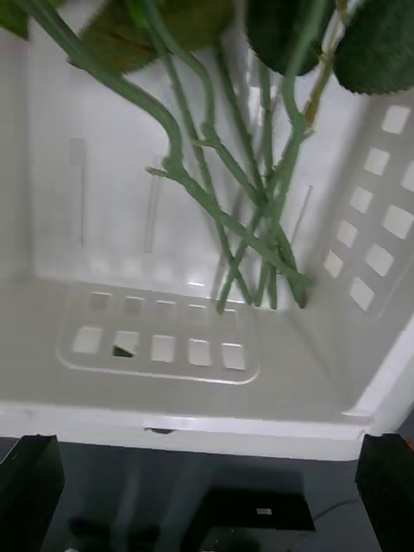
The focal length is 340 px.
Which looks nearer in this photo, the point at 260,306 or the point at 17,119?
the point at 17,119

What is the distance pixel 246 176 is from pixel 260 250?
5.5 cm

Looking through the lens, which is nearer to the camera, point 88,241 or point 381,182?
point 381,182

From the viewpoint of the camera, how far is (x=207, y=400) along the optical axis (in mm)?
205

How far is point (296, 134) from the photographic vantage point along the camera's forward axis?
0.694 ft

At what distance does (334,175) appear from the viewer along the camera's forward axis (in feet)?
0.781

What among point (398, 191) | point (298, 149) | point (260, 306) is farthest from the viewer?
point (260, 306)

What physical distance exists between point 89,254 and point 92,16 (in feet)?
0.483

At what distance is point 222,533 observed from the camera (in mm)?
1628

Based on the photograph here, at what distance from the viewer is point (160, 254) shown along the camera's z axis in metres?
0.261

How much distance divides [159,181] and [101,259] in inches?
2.97

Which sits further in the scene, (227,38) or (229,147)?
(229,147)

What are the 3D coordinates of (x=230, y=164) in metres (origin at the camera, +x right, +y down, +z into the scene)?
(0.019, -0.075, 0.225)

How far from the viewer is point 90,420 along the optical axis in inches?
7.50

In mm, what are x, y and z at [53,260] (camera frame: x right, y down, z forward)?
(-113, -12, 257)

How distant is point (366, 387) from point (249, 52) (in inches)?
8.40

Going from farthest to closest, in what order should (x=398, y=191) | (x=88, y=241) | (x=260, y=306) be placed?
(x=260, y=306) → (x=88, y=241) → (x=398, y=191)

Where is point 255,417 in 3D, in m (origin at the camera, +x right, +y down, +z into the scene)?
(0.032, 0.084, 0.202)

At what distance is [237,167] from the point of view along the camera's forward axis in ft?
0.741

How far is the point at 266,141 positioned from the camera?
21.9 cm

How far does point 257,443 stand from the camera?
0.405m

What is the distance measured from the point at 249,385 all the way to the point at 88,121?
7.76 inches

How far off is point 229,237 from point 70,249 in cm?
12.0
